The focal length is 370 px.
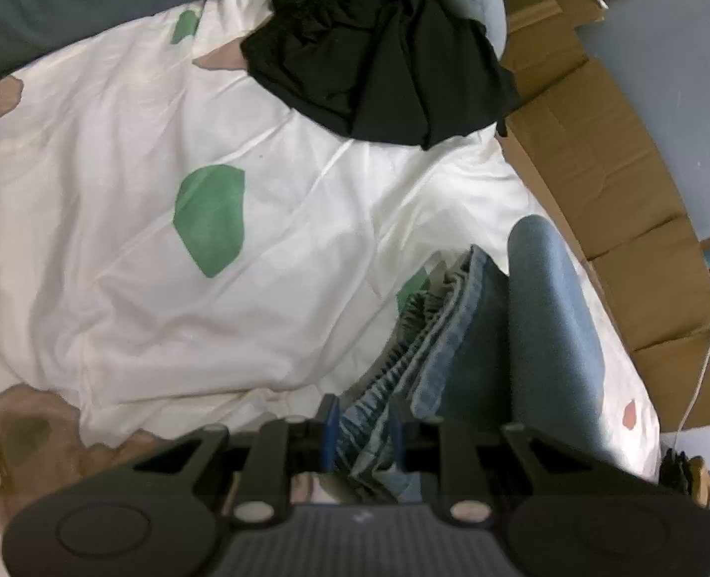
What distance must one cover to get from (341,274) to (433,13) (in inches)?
11.36

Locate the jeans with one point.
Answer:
(466, 344)

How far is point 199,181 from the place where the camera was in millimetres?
219

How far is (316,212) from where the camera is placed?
10.11 inches

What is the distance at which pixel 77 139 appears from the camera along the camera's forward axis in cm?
17.9

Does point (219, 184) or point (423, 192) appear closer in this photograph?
point (219, 184)

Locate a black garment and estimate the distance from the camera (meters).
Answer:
[381, 64], 0.287 meters

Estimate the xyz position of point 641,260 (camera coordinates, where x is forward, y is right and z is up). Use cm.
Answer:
(53.2, 52.4, 6.0)

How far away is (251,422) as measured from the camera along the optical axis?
19.7 centimetres

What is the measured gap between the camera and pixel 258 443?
8.2 cm

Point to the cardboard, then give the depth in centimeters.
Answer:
[616,174], 51.1 centimeters

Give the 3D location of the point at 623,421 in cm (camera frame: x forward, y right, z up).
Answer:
(45.4, 43.1, -20.6)

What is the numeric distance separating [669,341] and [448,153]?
611mm

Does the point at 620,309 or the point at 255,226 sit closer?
the point at 255,226

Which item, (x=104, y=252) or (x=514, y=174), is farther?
(x=514, y=174)

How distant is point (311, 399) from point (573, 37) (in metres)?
0.649

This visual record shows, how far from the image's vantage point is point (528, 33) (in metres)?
0.456

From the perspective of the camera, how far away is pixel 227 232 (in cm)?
21.8

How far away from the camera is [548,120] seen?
543 mm

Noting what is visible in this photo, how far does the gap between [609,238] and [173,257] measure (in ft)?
2.230

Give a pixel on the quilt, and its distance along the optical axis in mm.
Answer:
[117, 204], 188 mm
